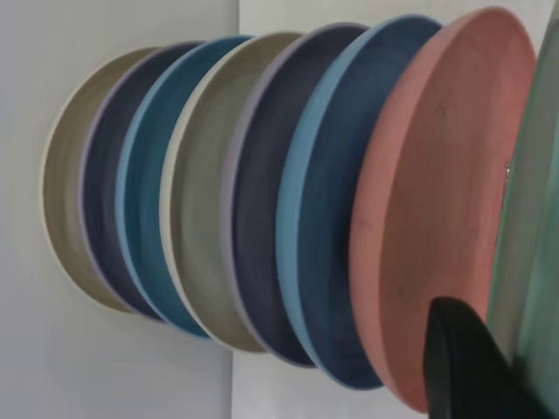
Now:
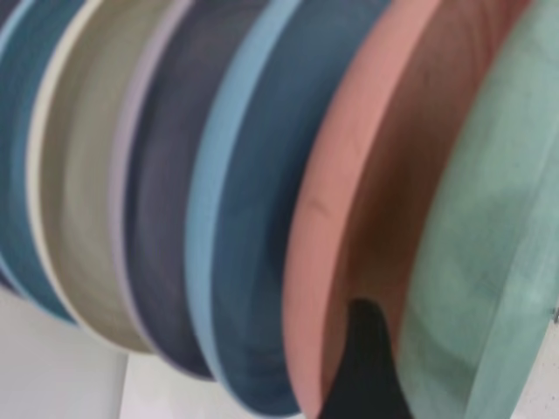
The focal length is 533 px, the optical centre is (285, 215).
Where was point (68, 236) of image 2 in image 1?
[189, 269]
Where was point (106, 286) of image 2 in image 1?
[220, 303]
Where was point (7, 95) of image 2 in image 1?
[135, 172]
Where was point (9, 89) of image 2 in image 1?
[136, 167]
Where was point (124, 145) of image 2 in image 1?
[227, 198]
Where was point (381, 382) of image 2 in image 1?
on the gripper
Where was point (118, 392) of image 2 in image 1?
[227, 402]
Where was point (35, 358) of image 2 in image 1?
[158, 378]
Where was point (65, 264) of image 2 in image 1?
[190, 289]
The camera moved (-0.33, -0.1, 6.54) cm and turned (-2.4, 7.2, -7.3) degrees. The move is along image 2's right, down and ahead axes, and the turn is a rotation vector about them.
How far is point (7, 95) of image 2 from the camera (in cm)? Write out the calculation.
In image 1: (135, 172)
Lens distortion: small
With the camera's turn undone = (135, 172) rotated by (2.4, -7.2, 7.3) degrees = (67, 123)
Parallax in x = 67 - 7 = 60 px
Pixels from centre = 67 - 285 = -218 px
Depth = (focal length · move right - pixels from centre · move ahead) / parallax = (533 · (-0.33) - (-218) · 6.54) / 60 = (-175.89 - (-1425.72)) / 60 = 1249.83 / 60 = 20.8 cm
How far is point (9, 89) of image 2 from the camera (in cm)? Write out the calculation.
In image 1: (136, 167)
Lens distortion: small
With the camera's turn undone = (136, 167) rotated by (2.4, -7.2, 7.3) degrees = (69, 118)
Parallax in x = 69 - 9 = 60 px
Pixels from centre = 69 - 285 = -216 px
Depth = (focal length · move right - pixels from centre · move ahead) / parallax = (533 · (-0.33) - (-216) · 6.54) / 60 = (-175.89 - (-1412.64)) / 60 = 1236.75 / 60 = 20.6 cm
